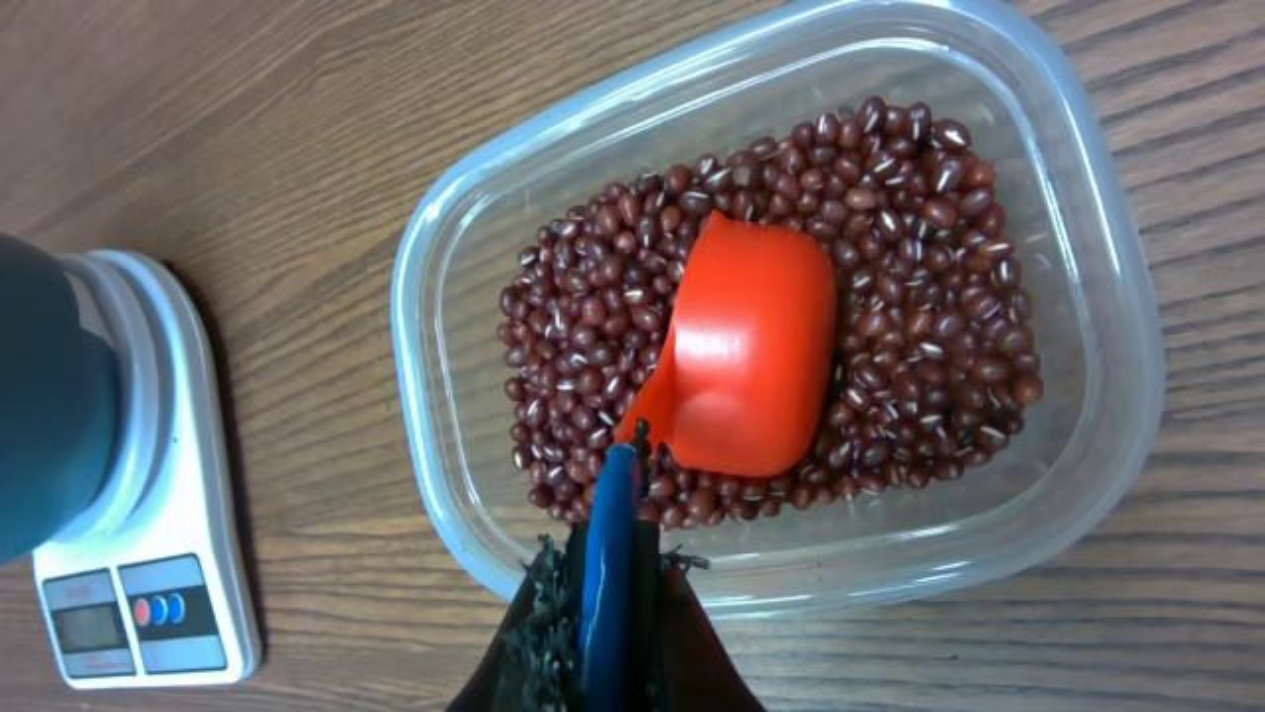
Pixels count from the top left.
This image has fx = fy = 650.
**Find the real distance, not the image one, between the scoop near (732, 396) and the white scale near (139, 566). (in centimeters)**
About 32.2 cm.

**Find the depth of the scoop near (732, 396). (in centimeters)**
About 14.2 cm.

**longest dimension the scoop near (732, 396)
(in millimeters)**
About 60 mm.

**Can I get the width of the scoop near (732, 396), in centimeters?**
About 3.9 cm.

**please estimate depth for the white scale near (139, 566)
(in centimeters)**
About 30.8 cm.

